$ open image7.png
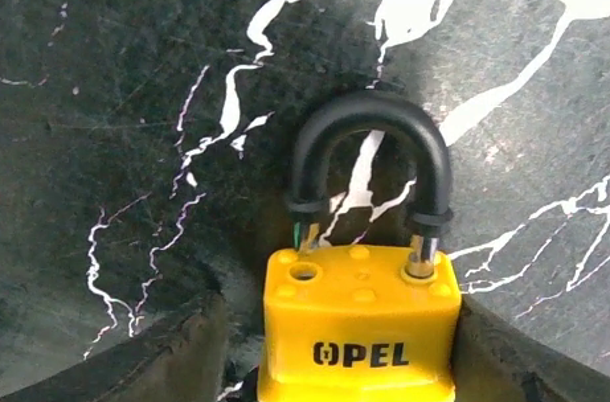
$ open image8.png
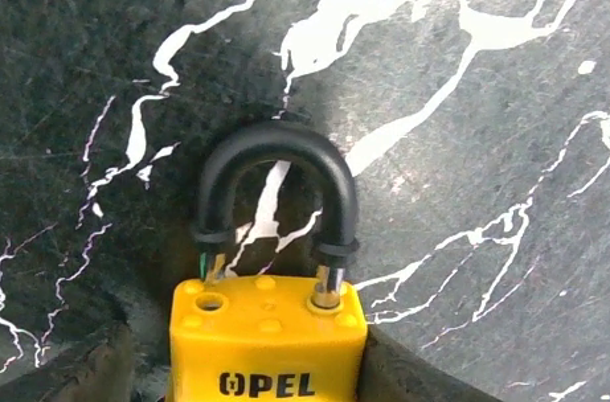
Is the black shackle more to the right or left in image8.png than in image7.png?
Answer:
Left.
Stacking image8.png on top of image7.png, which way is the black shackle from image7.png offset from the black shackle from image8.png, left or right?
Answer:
Right.
